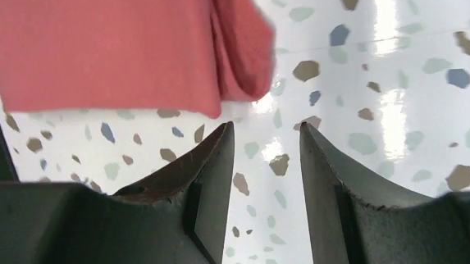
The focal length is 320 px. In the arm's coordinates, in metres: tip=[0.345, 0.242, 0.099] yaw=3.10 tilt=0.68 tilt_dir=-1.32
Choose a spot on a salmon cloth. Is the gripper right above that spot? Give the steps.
Salmon cloth: at (128, 11)
Where the gripper would land: (294, 89)
Error right in the image ≈ -0.119 m
Error up in the image ≈ 0.056 m
Image right, in the arm's axes = (cos(yaw), sin(yaw)) = (cos(3.10), sin(3.10)) = (-0.999, 0.042)
Image up, in the arm's axes = (-sin(yaw), cos(yaw)) = (-0.042, -0.999)
Move = error right × image right + error up × image up = -0.119 × (-0.999, 0.042) + 0.056 × (-0.042, -0.999) = (0.117, -0.061) m
Target = tip + move = (0.345, 0.242) + (0.117, -0.061) = (0.462, 0.181) m
Distance to move = √(0.117² + (-0.061)²) = 0.132 m
Lined up (within 0.02 m)? 0.132 ≥ 0.02, so no
